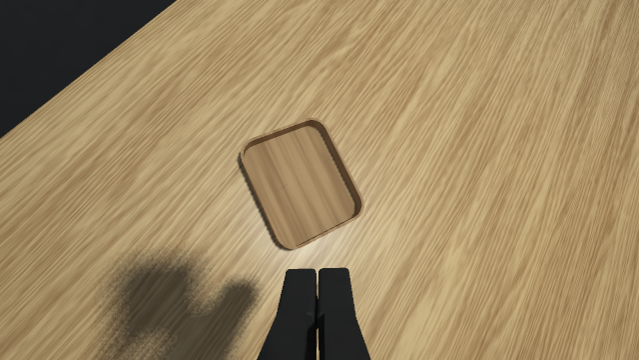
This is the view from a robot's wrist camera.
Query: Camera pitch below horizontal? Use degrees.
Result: 71 degrees
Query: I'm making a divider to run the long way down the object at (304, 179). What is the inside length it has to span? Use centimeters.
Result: 8.9 cm
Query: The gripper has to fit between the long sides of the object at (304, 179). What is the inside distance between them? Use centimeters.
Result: 7.2 cm
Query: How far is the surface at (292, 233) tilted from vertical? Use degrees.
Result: 90 degrees
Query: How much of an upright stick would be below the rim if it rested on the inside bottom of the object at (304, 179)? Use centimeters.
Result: 1.2 cm
